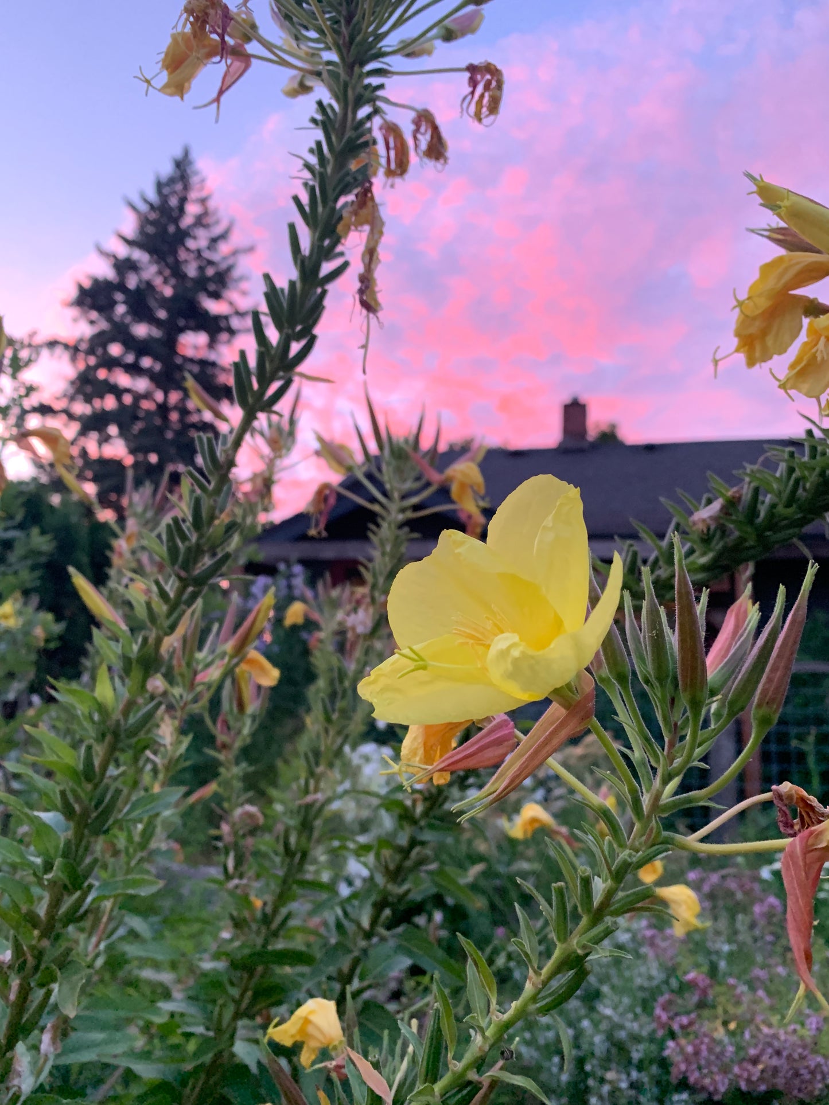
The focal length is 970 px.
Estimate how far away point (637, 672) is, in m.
0.255
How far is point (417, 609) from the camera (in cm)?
26.2
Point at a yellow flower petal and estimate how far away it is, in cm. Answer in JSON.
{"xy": [435, 687], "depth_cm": 24.1}
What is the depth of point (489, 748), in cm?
25.5
